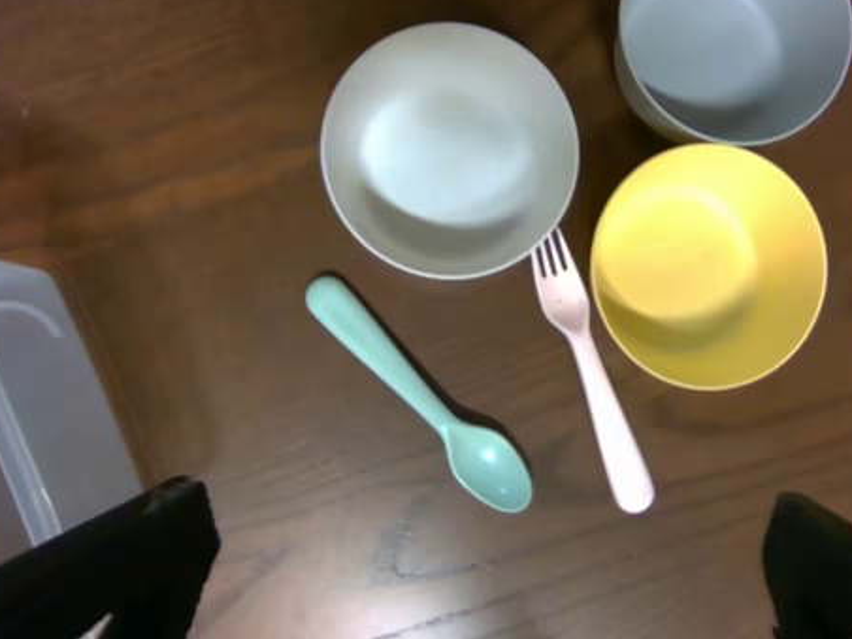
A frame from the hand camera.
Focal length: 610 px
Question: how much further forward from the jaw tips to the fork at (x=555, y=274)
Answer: roughly 23.8 cm

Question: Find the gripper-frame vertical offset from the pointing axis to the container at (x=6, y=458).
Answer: down 6.1 cm

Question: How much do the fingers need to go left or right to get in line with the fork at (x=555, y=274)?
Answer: right 3.8 cm

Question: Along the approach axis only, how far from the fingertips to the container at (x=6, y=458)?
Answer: roughly 9.5 cm

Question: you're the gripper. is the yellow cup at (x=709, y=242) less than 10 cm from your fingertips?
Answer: no

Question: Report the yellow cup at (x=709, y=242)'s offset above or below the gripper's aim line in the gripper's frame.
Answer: down 3.4 cm

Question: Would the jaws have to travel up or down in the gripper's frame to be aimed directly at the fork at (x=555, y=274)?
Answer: down

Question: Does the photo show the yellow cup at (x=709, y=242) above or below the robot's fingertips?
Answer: above

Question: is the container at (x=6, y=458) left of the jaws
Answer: yes

